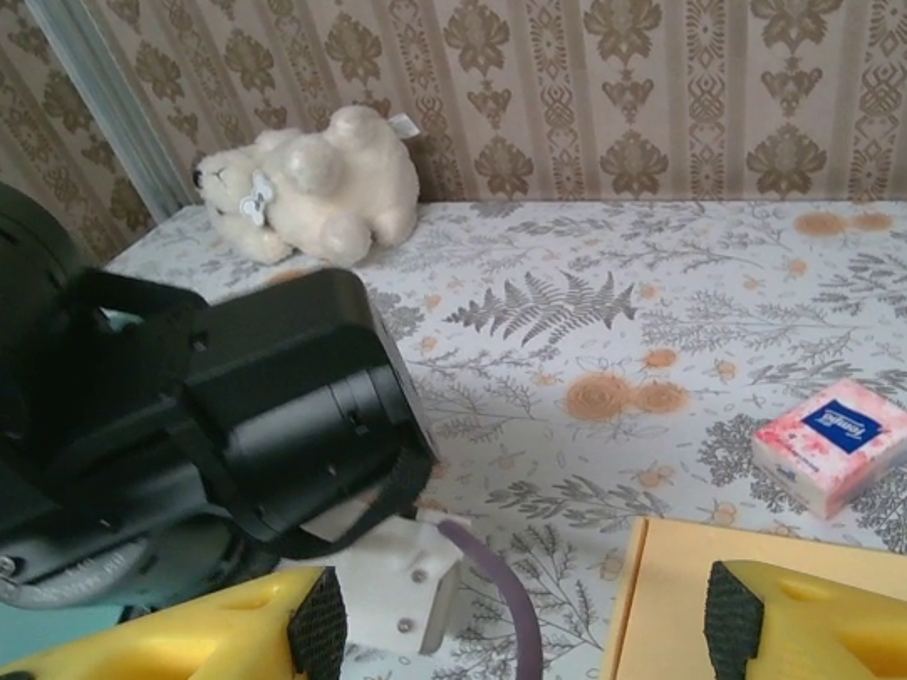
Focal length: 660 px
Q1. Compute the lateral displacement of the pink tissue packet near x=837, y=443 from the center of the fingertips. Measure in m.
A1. right 0.170

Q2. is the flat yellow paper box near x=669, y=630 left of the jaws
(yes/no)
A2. no

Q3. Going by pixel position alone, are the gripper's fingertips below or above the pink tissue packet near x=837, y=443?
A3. below

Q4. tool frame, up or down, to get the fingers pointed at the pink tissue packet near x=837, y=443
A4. down

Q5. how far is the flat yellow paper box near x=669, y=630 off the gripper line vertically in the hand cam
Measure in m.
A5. down 0.152

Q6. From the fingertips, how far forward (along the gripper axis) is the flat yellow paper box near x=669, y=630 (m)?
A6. 0.127

